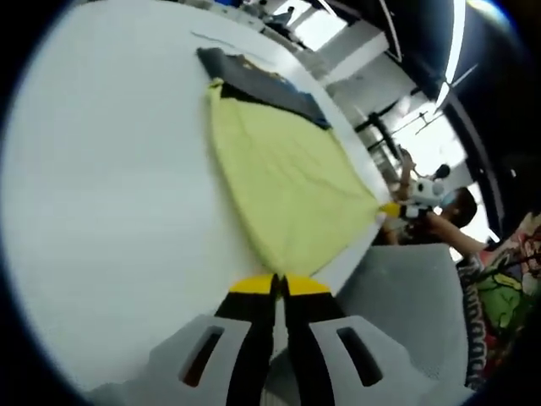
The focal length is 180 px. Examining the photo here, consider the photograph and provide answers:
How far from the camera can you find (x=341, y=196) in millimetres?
287

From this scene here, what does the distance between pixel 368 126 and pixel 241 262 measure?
3.564ft

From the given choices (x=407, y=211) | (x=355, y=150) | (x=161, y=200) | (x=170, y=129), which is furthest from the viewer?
(x=355, y=150)

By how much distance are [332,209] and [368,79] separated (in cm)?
508.6

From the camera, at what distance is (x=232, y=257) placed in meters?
0.127

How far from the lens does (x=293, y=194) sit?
20.0cm

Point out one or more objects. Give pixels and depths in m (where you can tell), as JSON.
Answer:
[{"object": "folded dark garment", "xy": [254, 82], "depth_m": 0.271}, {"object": "smooth white round table", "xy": [101, 170]}]

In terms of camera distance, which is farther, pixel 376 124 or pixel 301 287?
pixel 376 124

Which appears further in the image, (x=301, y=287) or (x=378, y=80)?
(x=378, y=80)

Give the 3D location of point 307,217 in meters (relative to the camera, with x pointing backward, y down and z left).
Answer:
(-0.198, 0.022, -0.033)

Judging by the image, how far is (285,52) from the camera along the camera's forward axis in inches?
30.23

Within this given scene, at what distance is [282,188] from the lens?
193mm

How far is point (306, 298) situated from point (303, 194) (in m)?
0.144

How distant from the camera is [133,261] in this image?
0.078m

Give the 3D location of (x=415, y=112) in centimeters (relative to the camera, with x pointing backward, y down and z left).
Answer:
(-304.0, -210.7, -336.6)

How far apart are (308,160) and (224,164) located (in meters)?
0.149

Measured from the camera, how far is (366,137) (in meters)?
1.955

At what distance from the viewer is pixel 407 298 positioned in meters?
0.168
